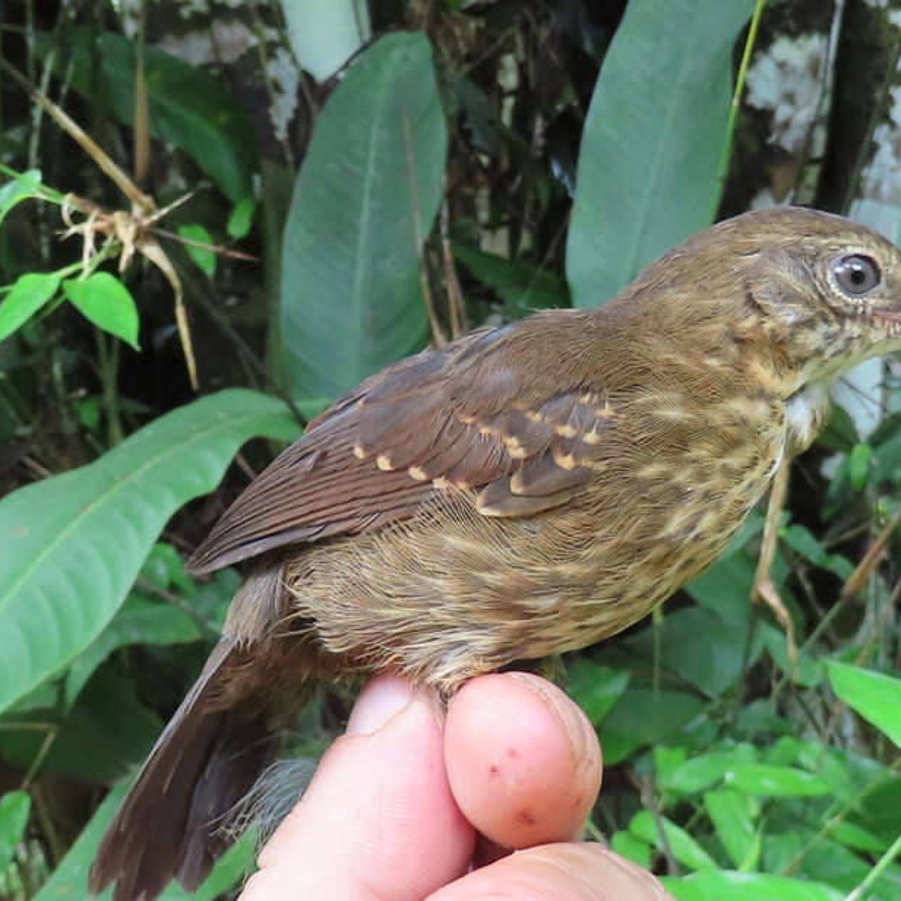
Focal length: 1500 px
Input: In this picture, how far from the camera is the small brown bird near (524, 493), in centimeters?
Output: 16 centimeters
